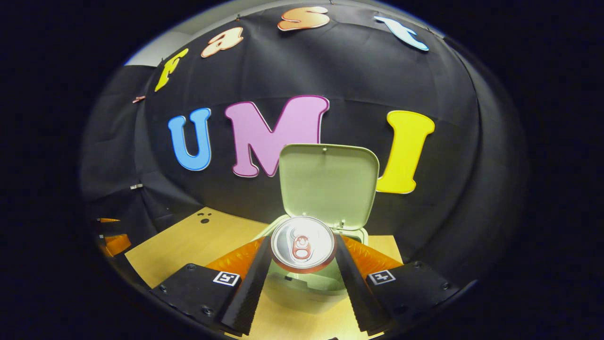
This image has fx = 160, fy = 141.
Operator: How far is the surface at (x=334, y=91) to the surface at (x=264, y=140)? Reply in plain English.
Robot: About 0.266 meters.
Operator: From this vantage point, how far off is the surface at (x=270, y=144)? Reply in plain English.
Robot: About 0.452 meters from the camera.
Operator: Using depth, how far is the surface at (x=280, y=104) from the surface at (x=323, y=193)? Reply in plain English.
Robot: Roughly 0.310 meters in a straight line.
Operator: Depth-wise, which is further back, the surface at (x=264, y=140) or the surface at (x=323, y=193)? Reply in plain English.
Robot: Probably the surface at (x=264, y=140).
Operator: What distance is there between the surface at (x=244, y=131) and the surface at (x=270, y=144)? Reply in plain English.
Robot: It comes to 0.105 meters.
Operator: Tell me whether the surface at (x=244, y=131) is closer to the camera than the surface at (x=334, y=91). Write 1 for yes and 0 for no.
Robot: 0
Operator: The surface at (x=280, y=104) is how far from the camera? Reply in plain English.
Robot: Close to 0.393 meters.
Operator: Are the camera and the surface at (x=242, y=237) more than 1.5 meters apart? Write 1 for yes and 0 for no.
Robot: 0
